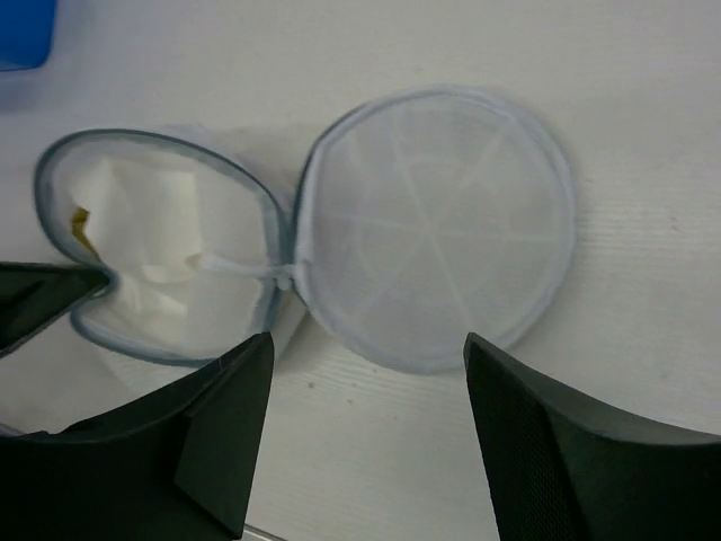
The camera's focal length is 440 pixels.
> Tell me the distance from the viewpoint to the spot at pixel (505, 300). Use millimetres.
254
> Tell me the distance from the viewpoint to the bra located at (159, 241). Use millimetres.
255
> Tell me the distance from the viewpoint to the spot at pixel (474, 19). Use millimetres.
267
